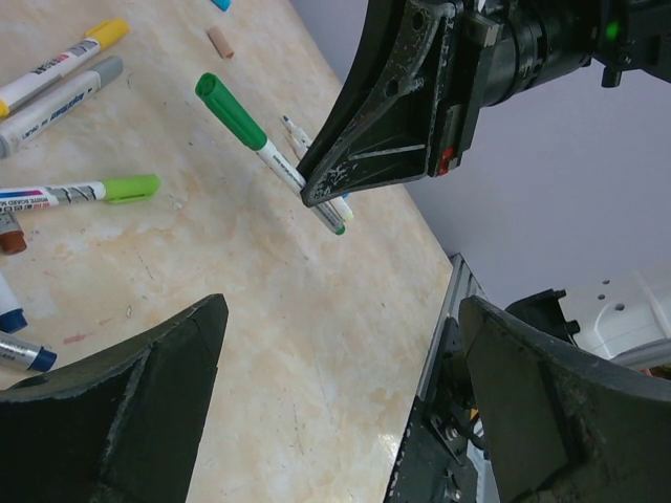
How far ahead of your fingertips is the lime-capped pen @ (129, 189), counting only the way the gripper faces?
1. 0.045 m
2. 0.021 m
3. 0.098 m
4. 0.009 m
3

Distance of the blue cap @ (13, 320) from the gripper fingertips?
1. 0.092 m
2. 0.061 m
3. 0.205 m
4. 0.137 m
4

fingers to the green-capped pen @ (222, 104) how far
1. 0.159 m
2. 0.103 m
2

